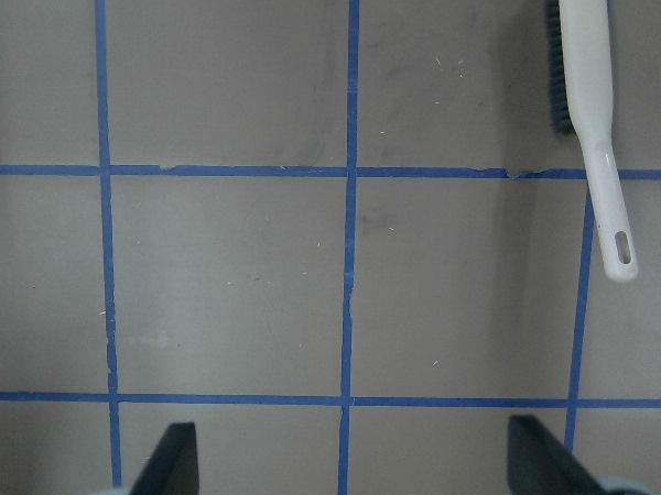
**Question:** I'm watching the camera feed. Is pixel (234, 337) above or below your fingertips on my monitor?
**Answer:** above

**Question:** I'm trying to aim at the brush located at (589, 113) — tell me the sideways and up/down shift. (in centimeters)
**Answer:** 22.7 to the right, 14.3 up

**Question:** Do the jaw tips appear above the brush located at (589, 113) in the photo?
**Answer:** no

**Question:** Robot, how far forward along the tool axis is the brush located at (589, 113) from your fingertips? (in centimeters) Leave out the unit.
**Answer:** 29.9

